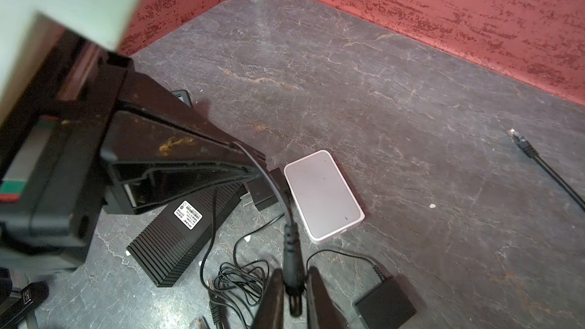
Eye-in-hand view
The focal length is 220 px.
Would a small leftward shift of the gripper, as seen by the wrist camera, take it away from or toward the black adapter? Answer in JSON.
=> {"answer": "away from"}
To centre the black adapter, which direction would be counterproductive to pan, left or right? Answer in JSON.
=> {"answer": "left"}
Zoomed in at the top of this image and scrolling down, which of the black adapter or the black barrel plug comes into view first? Answer in JSON.
=> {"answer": "the black barrel plug"}
If the black adapter and the black barrel plug swapped places, would the black adapter look smaller to the camera afterward? Answer in JSON.
=> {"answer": "no"}
If a second camera were placed far out along the first camera's view direction, facing back at it, which object would it see as more distant, the black barrel plug or the black adapter? Answer in JSON.
=> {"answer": "the black barrel plug"}
